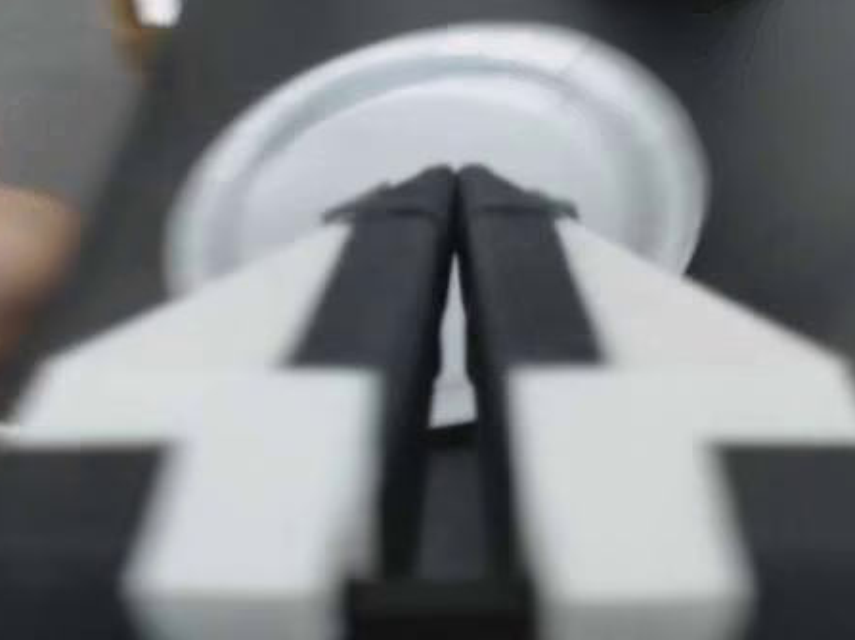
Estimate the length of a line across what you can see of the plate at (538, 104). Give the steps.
Real span ≈ 27.2 cm
Opposite edges: (195, 164), (697, 141)
Apparent span = √((697 - 195)² + (164 - 141)²) = 503 px
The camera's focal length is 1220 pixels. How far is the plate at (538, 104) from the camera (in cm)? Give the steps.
Distance = focal length × real span / apparent span = 1220 × 27.2 / 503 = 66.0 cm
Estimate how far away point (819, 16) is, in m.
0.70
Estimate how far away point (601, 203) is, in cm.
61.2
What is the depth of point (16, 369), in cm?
58.5
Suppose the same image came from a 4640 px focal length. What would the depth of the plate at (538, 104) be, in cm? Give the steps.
Distance = focal length × real span / apparent span = 4640 × 27.2 / 503 = 250.9 cm
